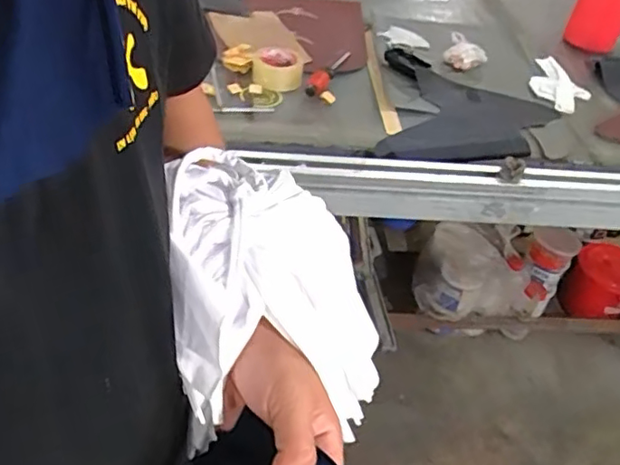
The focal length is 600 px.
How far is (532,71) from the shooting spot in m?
1.357

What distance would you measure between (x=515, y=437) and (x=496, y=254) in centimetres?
49.1

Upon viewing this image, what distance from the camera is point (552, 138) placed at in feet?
3.819

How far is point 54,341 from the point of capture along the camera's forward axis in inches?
10.49

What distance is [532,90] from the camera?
1.319 meters

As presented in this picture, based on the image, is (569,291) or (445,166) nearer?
(445,166)

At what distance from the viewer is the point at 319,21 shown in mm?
1455

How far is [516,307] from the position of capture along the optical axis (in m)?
1.746

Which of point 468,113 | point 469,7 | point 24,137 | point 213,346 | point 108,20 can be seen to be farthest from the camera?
point 469,7

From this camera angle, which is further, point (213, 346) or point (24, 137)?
point (213, 346)

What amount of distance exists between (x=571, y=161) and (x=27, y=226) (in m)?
1.070

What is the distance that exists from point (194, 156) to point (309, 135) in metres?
0.732

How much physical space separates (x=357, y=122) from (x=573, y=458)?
3.594ft

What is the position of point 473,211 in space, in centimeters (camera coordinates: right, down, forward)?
(28.1, -3.6, 102.1)

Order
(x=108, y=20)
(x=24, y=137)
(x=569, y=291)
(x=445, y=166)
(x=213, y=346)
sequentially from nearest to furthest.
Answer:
(x=24, y=137) → (x=108, y=20) → (x=213, y=346) → (x=445, y=166) → (x=569, y=291)

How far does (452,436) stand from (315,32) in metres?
1.120

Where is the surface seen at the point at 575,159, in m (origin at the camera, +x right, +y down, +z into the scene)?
(0.495, -0.136, 1.113)

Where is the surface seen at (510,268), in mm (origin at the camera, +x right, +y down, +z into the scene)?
(534, 95, 1583)

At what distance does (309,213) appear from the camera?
1.352 ft

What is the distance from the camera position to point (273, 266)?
0.376 meters

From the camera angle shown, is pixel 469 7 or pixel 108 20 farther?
pixel 469 7

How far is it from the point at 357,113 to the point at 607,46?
67.6 cm

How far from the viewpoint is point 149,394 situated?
13.59 inches
